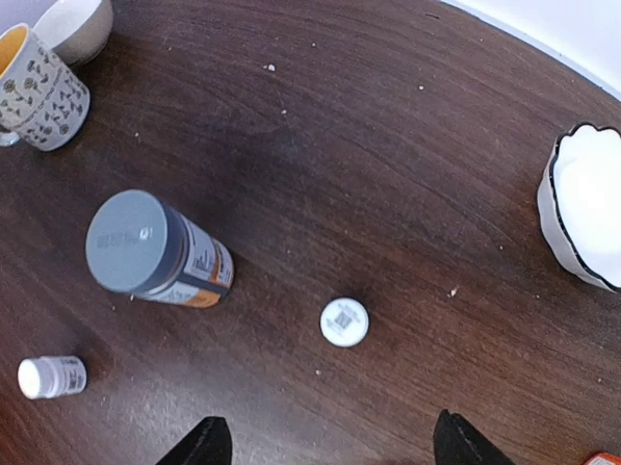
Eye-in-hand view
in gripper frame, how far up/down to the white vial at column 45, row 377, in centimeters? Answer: down 8.1
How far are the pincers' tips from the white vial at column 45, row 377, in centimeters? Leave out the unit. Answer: 24.1
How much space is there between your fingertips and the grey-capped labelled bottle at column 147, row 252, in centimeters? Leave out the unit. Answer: 11.6
